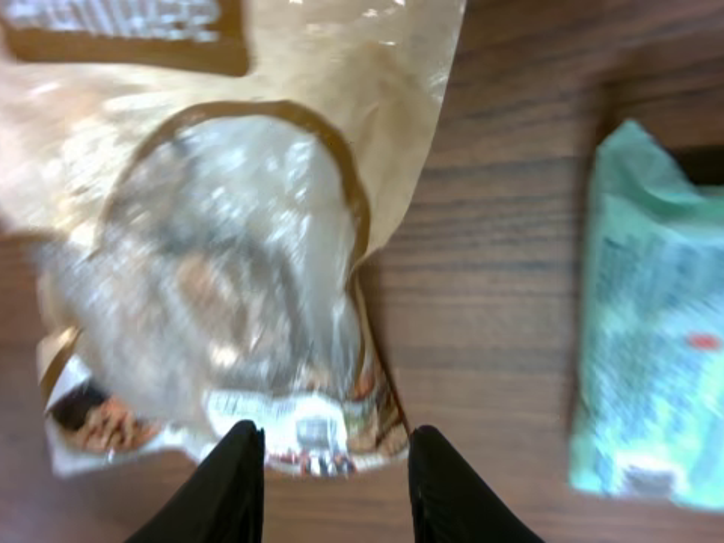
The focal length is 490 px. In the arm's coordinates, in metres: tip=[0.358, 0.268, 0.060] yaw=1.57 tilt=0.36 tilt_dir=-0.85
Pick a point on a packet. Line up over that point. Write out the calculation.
Packet: at (705, 432)
Where the gripper would land: (415, 250)
Error right in the picture: about 0.081 m
Error up in the picture: about -0.023 m
Picture right, in the arm's axes = (cos(yaw), sin(yaw)) = (cos(1.57), sin(1.57)) = (0.001, 1.000)
Picture up, in the arm's axes = (-sin(yaw), cos(yaw)) = (-1.000, 0.001)
Move = error right * picture right + error up * picture up = 0.081 * (0.001, 1.000) + (-0.023) * (-1.000, 0.001) = (0.023, 0.081) m
Goal = tip + move = (0.358, 0.268) + (0.023, 0.081) = (0.381, 0.349) m
Length of the move = sqrt(0.023^2 + 0.081^2) = 0.084 m
Already lined up (within 0.02 m)? 0.084 >= 0.02, so no
